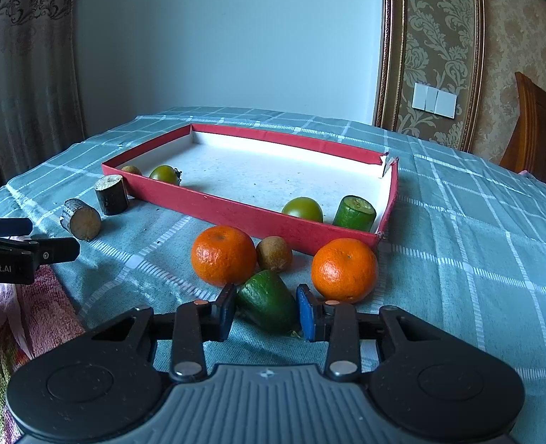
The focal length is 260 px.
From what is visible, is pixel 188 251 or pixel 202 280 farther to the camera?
pixel 188 251

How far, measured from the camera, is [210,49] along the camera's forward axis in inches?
31.11

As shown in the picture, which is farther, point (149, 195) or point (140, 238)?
point (149, 195)

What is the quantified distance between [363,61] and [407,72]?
0.159 meters

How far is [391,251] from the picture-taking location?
0.707 ft

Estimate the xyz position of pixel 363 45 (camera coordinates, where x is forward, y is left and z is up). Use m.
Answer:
(0.721, -0.314, 0.605)

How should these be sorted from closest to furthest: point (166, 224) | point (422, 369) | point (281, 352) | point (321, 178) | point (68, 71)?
point (422, 369) → point (281, 352) → point (166, 224) → point (321, 178) → point (68, 71)

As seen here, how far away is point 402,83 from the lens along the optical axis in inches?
27.89

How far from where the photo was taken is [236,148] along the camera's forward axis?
0.399 meters

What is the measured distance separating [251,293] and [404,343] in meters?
0.081

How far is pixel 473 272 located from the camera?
0.635ft

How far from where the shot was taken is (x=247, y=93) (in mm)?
870

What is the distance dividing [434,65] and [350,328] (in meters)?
0.956

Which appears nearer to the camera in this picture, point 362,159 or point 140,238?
point 140,238

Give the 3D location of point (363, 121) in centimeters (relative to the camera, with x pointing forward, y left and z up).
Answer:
(87.0, -32.6, 36.1)

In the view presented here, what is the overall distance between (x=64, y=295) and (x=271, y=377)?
0.182m

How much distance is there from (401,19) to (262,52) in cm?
49.0

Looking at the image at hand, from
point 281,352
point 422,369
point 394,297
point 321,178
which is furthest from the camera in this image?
point 321,178

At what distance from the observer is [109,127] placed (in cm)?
97.1

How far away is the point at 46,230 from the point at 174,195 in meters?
0.170

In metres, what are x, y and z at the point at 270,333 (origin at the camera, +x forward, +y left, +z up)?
(0.146, 0.001, -0.065)

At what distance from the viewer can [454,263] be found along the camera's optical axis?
0.202m

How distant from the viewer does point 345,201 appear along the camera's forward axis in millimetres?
222
